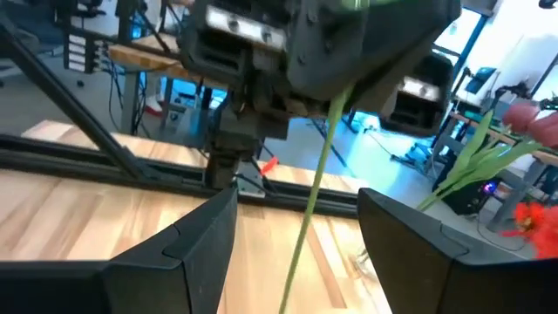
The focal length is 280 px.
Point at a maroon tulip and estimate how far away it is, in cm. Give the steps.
Position in the image: (521, 112)
Endpoints: (511, 129), (527, 104)
Apparent size = √((527 − 511)² + (129 − 104)²) = 30 px
Physical size ≈ 3.8 cm
Distance from the camera = focal length × physical size ÷ apparent size = 280 × 3.8 ÷ 30 = 35.5 cm
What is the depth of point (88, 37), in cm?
144.3
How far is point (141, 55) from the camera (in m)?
1.466
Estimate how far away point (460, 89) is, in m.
3.819
